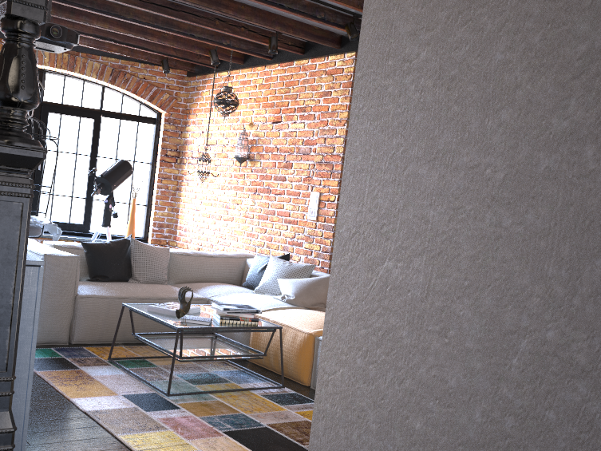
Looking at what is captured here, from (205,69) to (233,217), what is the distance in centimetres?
184

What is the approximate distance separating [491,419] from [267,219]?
642cm

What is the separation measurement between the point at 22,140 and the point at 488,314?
2.01m

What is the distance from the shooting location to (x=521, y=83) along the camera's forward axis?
66 cm

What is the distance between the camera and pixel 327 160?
6.41 m

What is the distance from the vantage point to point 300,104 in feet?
22.3

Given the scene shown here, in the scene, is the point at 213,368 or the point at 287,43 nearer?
the point at 213,368

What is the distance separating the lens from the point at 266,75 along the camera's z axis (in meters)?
7.25

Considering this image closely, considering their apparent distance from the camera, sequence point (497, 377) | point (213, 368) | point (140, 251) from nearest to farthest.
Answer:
point (497, 377) → point (213, 368) → point (140, 251)

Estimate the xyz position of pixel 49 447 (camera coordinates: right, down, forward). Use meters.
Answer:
(-1.10, 0.97, 3.02)

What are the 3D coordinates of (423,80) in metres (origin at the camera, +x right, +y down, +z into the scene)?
(0.13, -0.15, 0.76)

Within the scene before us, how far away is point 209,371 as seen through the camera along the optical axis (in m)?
4.70

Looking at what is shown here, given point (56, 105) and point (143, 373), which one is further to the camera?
point (56, 105)

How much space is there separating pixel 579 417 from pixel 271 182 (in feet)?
21.3

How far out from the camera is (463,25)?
2.37 feet

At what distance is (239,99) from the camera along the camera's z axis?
25.0 feet

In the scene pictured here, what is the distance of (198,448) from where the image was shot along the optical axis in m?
3.23

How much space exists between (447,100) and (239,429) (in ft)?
10.2

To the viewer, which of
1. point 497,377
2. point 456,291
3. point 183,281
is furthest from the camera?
point 183,281

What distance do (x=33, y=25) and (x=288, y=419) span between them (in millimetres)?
2446

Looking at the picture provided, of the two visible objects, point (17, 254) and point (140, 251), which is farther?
point (140, 251)

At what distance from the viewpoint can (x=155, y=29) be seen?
250 inches

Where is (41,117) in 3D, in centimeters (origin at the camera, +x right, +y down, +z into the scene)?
(-305, -127, 821)
